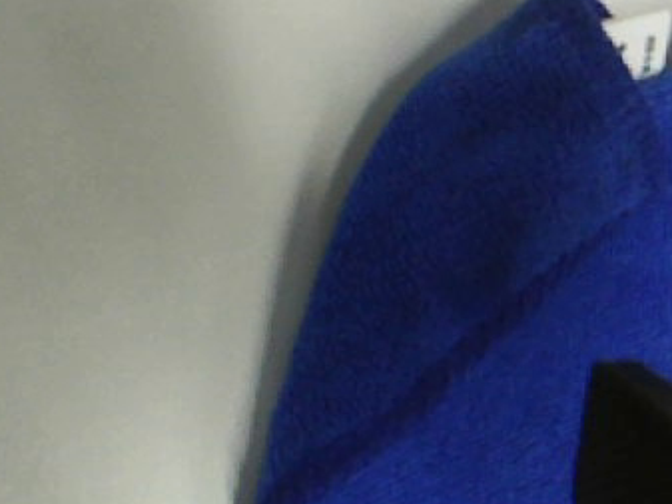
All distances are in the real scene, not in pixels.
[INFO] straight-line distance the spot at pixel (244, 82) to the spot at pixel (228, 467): 6.4 cm.
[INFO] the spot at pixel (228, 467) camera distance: 16.6 cm.
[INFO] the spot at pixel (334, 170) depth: 16.3 cm.
